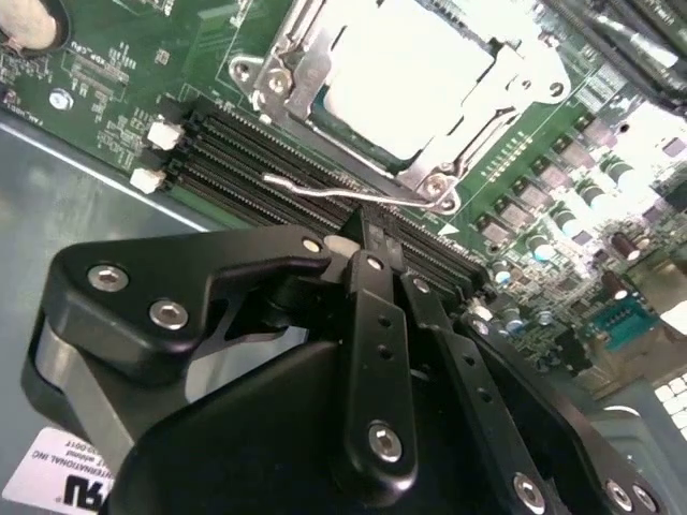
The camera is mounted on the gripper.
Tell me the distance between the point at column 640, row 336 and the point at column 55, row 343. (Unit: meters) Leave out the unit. 0.230
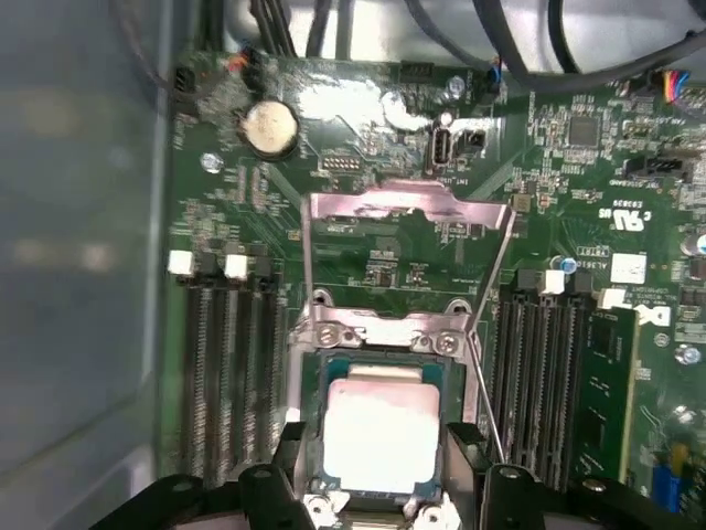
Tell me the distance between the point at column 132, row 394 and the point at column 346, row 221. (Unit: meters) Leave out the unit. 0.104
